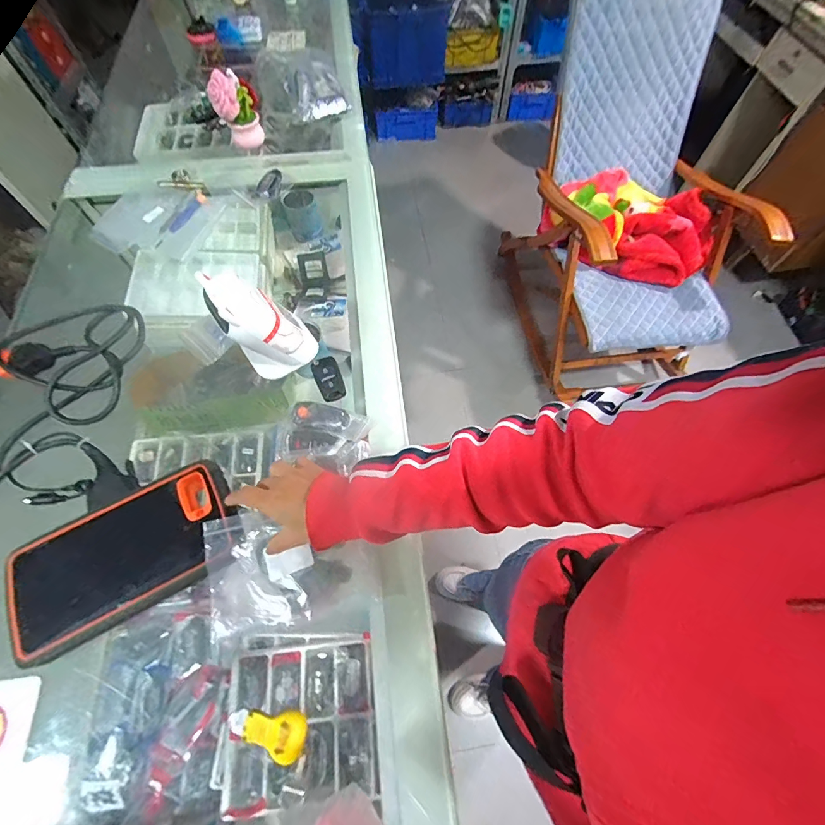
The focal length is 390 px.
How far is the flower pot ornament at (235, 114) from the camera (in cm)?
69.1
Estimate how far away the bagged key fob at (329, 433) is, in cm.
47.5
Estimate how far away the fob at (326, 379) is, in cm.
50.9
